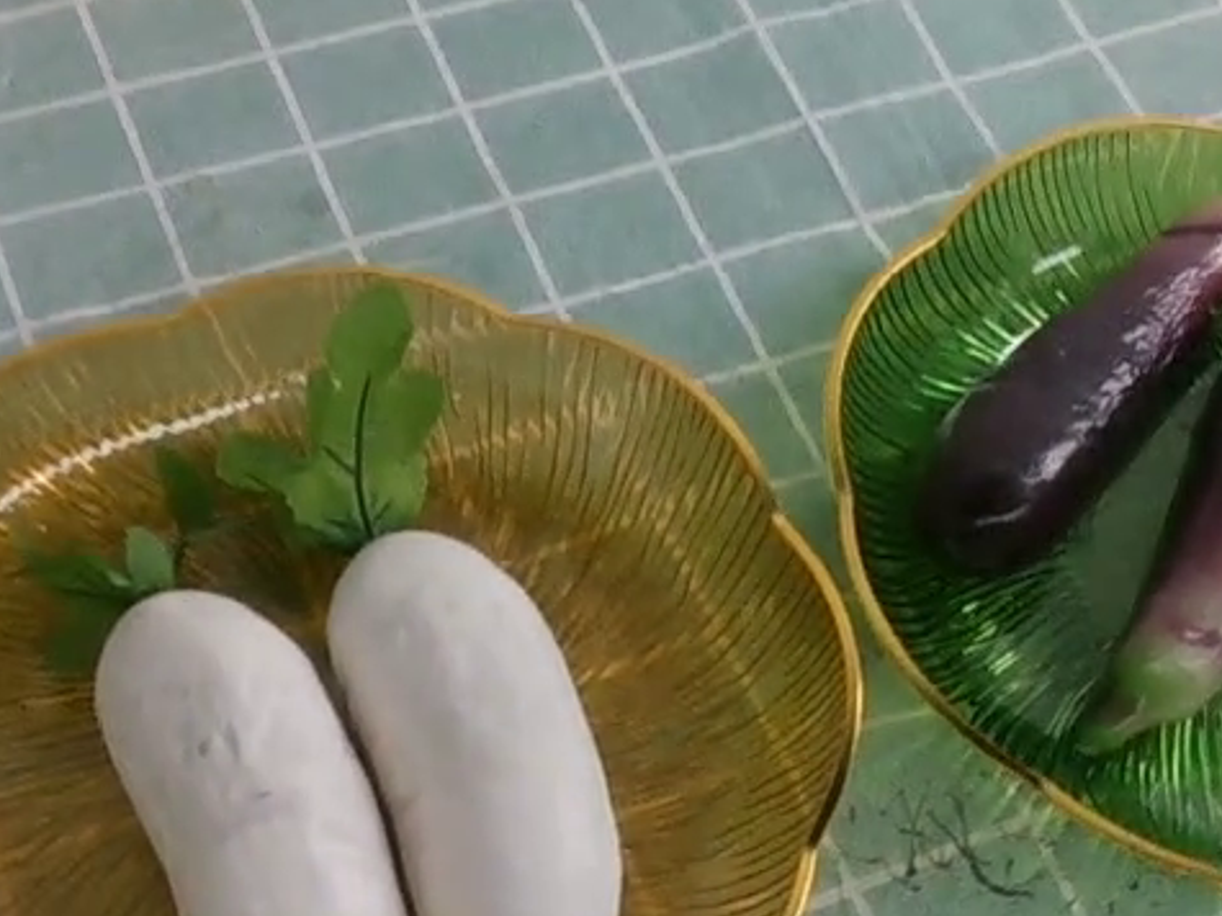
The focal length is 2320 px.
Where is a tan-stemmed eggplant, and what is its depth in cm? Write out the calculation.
Position in the image: (1045, 433)
Edge pixels: (1063, 312), (1167, 415)
Apparent size = √((1167 − 1063)² + (415 − 312)²) = 146 px
Real size ≈ 3.8 cm
Distance = focal length × real size / apparent size = 2320 × 3.8 / 146 = 60.4 cm
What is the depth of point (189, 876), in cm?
50.7
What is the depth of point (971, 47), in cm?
71.2
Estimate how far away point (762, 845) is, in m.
0.55
